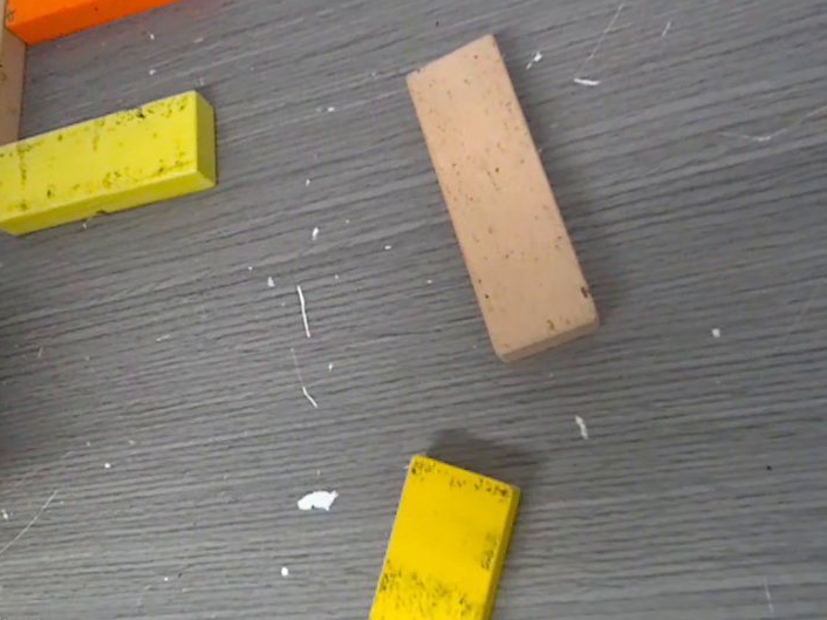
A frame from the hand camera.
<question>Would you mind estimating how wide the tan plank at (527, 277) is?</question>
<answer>1.2 inches</answer>
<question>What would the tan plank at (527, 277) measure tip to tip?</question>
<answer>3.5 inches</answer>
